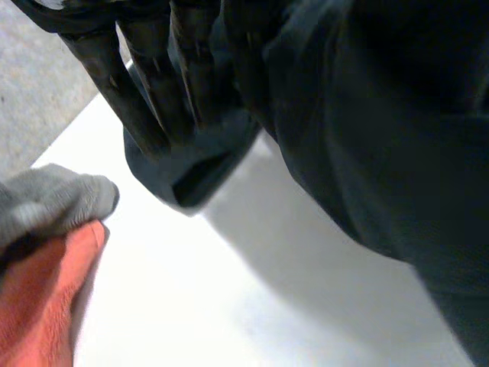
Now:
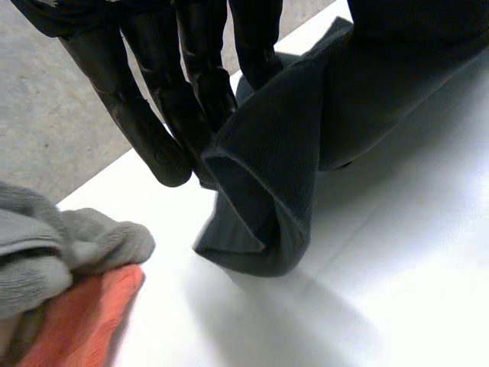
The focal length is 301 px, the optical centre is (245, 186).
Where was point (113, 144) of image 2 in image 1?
[79, 87]
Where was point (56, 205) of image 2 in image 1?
[31, 165]
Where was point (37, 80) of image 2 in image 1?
out of view
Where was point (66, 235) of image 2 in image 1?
[8, 199]
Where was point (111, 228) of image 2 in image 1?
[62, 186]
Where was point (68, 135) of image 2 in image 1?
[24, 84]
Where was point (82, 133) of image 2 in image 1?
[40, 79]
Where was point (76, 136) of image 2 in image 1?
[33, 84]
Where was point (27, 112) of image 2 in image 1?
out of view
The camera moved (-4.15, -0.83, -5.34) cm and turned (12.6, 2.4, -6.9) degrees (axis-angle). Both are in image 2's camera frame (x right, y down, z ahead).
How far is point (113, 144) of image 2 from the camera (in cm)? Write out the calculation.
Match in image 1: (79, 87)
Lens distortion: small
Without the rotation = (79, 87) rotated by (-12.6, -2.4, 6.9) degrees = (80, 136)
Parallax in x = 80 - 113 = -33 px
Pixels from centre = 80 - 245 = -165 px
Depth = (focal length * move right - pixels from centre * move ahead) / parallax = (301 * (-4.15) - (-165) * (-5.34)) / (-33) = (-1249.15 - 881.1) / (-33) = -2130.25 / (-33) = 64.6 cm
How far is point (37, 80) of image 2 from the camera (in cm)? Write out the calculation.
Match in image 1: out of view, so can't triangulate
Depth ≈ 52.6 cm
